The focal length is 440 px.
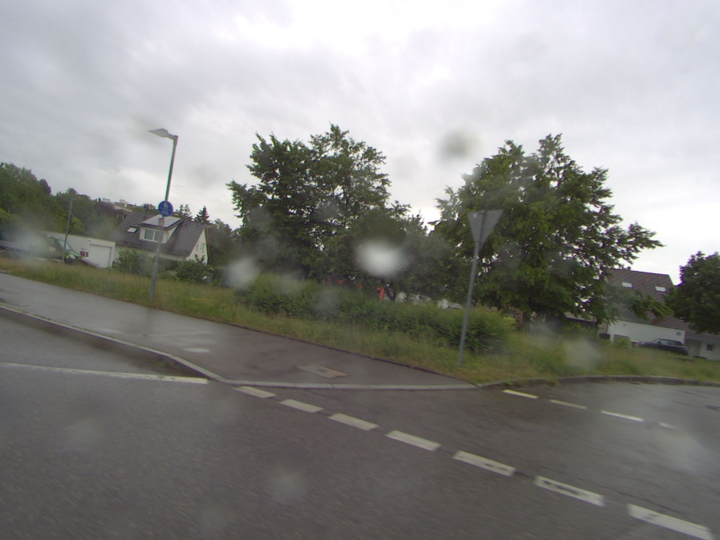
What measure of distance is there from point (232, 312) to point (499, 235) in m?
12.2

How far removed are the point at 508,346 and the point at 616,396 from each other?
227 centimetres

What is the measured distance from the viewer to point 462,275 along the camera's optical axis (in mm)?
12511

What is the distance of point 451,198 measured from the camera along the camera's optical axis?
22.9 m

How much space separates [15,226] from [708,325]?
5294cm

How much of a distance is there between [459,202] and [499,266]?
330 centimetres

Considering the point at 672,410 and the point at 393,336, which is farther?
the point at 393,336

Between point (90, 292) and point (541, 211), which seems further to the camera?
point (541, 211)

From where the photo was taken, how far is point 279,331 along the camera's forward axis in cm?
951

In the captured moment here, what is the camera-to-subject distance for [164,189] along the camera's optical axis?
11723mm

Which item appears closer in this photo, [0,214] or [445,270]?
[445,270]

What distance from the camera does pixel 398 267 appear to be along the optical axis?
12.0 m

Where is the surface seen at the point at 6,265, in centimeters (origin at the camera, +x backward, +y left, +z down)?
(-1614, 1326, -17)

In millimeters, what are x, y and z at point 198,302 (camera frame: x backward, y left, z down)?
(-11166, 4123, 805)

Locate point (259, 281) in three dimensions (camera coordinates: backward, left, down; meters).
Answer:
(-12.81, 2.91, 0.32)

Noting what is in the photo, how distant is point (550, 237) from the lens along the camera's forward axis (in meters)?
18.9

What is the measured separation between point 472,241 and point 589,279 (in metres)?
5.10

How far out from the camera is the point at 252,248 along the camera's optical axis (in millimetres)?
29924

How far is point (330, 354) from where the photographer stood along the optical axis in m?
7.97

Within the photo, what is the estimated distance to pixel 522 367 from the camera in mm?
8693

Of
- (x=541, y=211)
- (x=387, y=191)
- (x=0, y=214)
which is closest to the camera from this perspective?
(x=541, y=211)

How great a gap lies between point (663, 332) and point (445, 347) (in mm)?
43204

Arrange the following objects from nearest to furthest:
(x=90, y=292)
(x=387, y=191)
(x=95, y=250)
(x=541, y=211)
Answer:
1. (x=90, y=292)
2. (x=541, y=211)
3. (x=387, y=191)
4. (x=95, y=250)
